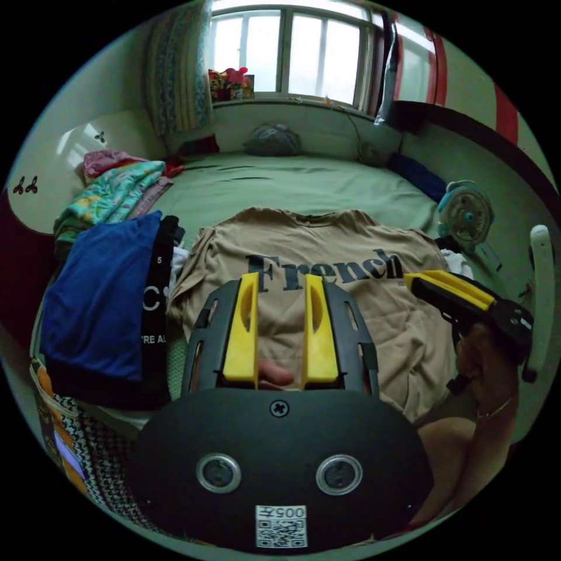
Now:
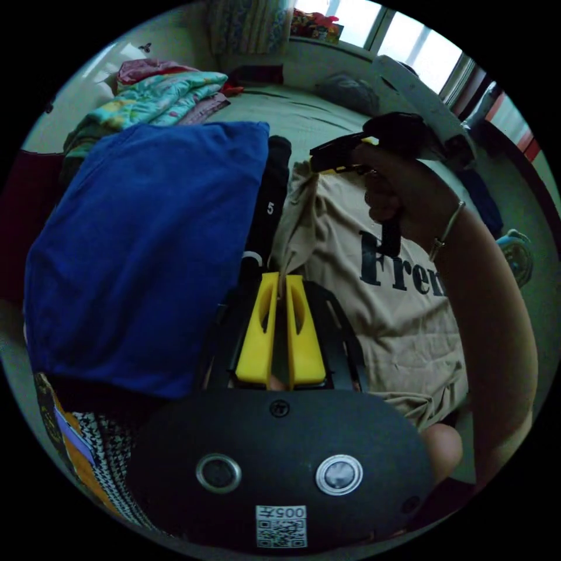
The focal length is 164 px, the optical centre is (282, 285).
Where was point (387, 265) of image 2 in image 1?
[276, 274]
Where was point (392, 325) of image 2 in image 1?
[286, 322]
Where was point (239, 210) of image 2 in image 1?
[141, 266]
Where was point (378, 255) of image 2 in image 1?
[265, 269]
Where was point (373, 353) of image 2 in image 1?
[270, 351]
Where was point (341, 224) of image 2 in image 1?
[230, 256]
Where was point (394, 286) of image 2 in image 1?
[285, 288]
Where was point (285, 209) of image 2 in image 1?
[186, 259]
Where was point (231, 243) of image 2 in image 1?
[136, 283]
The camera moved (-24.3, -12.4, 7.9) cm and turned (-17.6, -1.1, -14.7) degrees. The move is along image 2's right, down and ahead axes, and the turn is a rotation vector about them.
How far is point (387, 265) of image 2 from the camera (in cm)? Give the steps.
Match in image 1: (276, 274)
Lens distortion: too large to triangulate
Estimated depth ≈ 36.1 cm
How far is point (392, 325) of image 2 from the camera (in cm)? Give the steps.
Match in image 1: (286, 322)
Lens distortion: too large to triangulate
Estimated depth ≈ 32.0 cm
